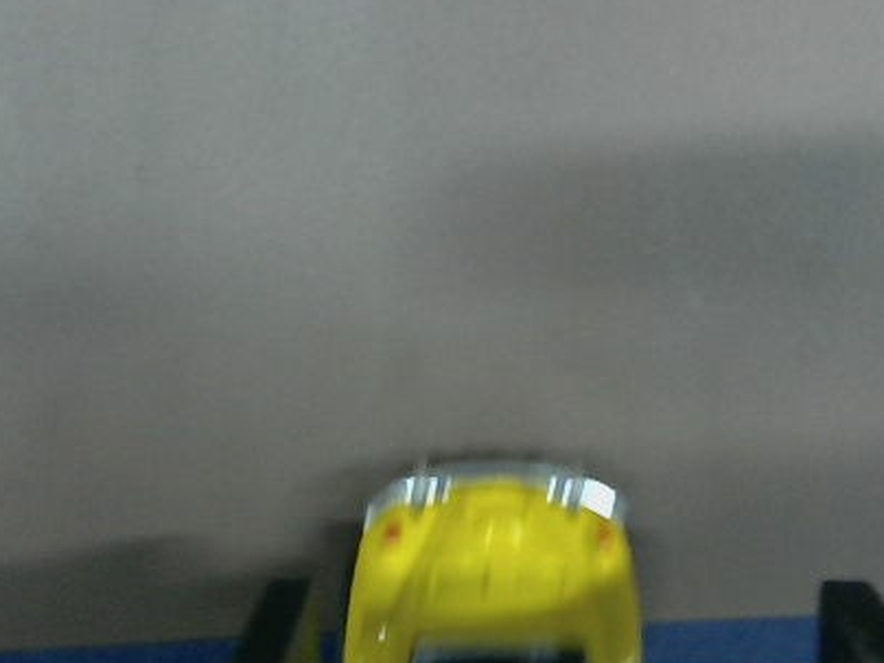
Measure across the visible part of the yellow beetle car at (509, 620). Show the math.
Actual size ≈ 4.8 cm
Edges: (346, 620), (640, 620)
Apparent size = 640 - 346 = 294 px
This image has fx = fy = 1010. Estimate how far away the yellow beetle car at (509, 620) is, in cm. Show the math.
Depth = focal length × actual size / apparent size = 1010 × 4.8 / 294 = 16.5 cm
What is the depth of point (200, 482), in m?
0.18
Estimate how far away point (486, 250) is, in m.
0.17
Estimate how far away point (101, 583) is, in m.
0.18
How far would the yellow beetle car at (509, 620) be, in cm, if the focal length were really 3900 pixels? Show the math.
Depth = focal length × actual size / apparent size = 3900 × 4.8 / 294 = 63.7 cm
